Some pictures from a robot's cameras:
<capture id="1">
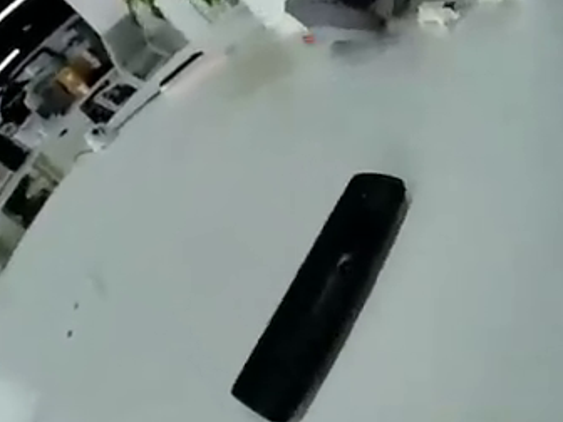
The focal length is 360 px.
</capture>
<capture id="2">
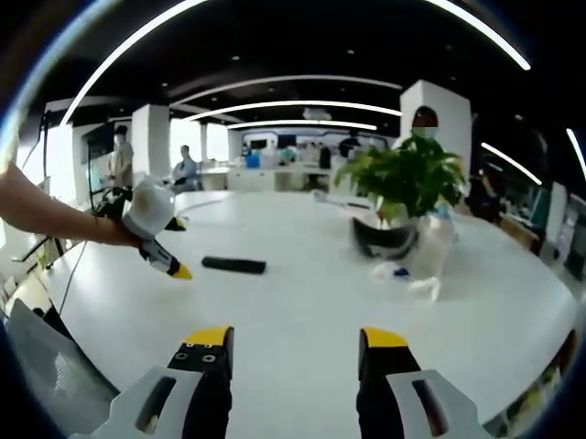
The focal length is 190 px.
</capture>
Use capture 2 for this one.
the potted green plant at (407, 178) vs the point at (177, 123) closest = potted green plant at (407, 178)
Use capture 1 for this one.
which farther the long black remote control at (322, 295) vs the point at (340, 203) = point at (340, 203)
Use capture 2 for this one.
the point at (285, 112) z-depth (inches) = 181.4
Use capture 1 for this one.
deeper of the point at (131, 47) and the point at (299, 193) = point at (131, 47)
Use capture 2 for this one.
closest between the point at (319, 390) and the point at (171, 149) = point at (319, 390)
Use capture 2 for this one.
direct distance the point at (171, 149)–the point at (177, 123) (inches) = 29.9
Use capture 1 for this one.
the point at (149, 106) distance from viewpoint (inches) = 25.9
